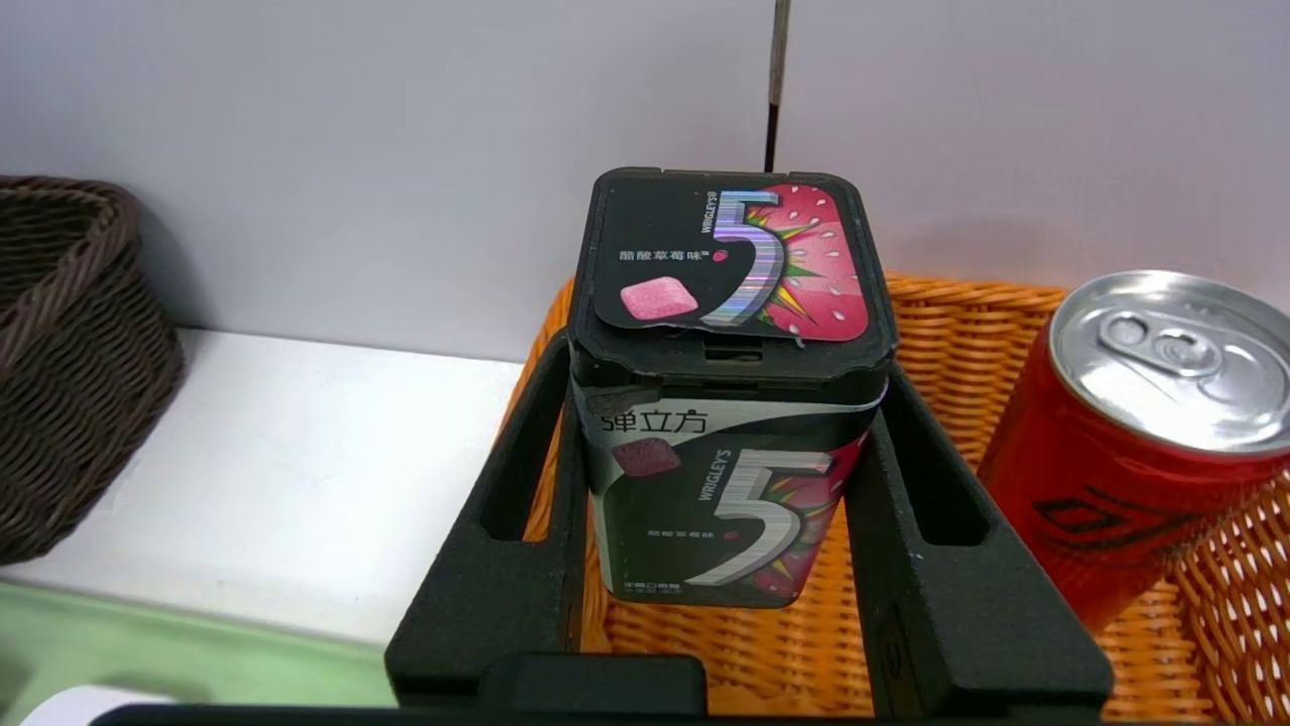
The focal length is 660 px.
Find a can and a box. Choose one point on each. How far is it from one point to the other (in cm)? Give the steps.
Can: at (1140, 434), depth ~ 13.9 cm
Box: at (726, 403), depth ~ 9.1 cm
Offset across the image ~ 9.4 cm
Depth offset = 13.9 - 9.1 = 4.8 cm
Distance = sqrt(offset across the image**2 + depth offset**2) = sqrt(9.4**2 + 4.8**2) = 10.6 cm
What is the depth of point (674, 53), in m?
0.224
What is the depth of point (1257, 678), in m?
0.221
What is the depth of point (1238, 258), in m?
0.249
